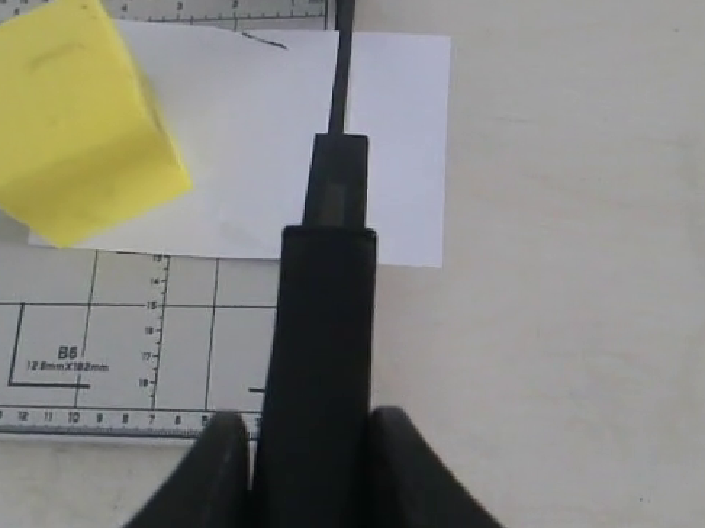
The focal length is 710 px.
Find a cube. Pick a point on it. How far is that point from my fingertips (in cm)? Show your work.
Where the fingertips would meet: pixel (303, 462), depth: about 12.0 cm
Cube: pixel (68, 144), depth: about 23.4 cm
Forward = object depth - fingertip depth = 23.4 - 12.0 = 11.4 cm
Right of the fingertips: about -7.7 cm
Down from the fingertips: about -7.4 cm
Distance = sqrt(forward^2 + right^2 + down^2) = sqrt(11.4^2 + (-7.7)^2 + (-7.4)^2) = 15.6 cm
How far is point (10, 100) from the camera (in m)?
0.24
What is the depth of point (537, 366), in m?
0.29
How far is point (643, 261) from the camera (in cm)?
29.3
